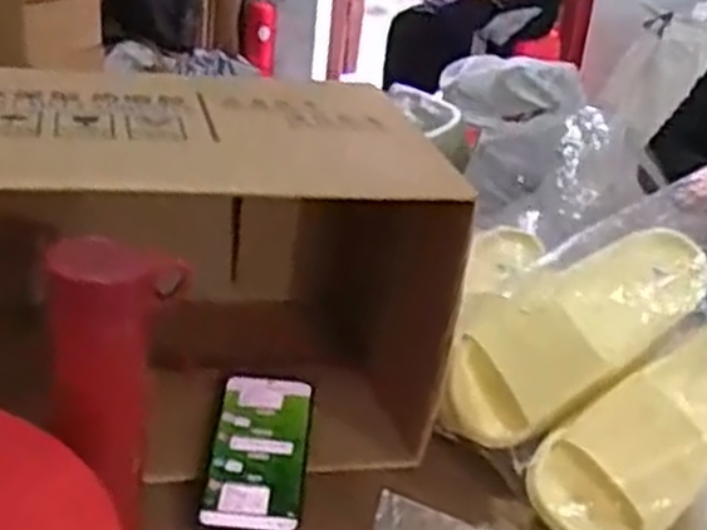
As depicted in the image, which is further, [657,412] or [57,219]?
[57,219]

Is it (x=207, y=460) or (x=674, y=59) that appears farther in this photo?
(x=674, y=59)

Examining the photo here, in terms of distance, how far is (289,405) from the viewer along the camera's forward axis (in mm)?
820

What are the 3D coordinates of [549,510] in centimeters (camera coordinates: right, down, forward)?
(14.7, 18.4, 73.9)

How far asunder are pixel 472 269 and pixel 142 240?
327mm

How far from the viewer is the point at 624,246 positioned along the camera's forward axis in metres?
0.871

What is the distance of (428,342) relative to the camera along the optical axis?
0.805 metres

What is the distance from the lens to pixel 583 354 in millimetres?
774

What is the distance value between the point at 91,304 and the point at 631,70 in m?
2.345

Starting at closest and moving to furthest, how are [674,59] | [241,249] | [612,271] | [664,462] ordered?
1. [664,462]
2. [612,271]
3. [241,249]
4. [674,59]

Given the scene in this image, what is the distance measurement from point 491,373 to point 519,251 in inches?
7.28

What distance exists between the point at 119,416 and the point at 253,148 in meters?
0.230

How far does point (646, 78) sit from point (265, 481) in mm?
2100

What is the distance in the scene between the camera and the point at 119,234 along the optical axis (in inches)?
35.69

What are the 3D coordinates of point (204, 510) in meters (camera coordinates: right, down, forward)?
(-0.110, 0.180, 0.722)

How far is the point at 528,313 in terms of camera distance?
79.9cm

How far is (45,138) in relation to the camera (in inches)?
27.92

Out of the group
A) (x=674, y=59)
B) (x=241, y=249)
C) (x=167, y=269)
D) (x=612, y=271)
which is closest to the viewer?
(x=167, y=269)

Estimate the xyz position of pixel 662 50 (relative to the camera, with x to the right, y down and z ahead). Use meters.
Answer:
(0.800, -0.554, 2.499)

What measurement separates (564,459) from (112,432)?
348mm

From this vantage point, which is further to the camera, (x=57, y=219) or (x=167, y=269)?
(x=57, y=219)

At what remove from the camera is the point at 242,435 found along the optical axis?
786mm

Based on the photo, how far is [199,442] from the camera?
2.637 feet
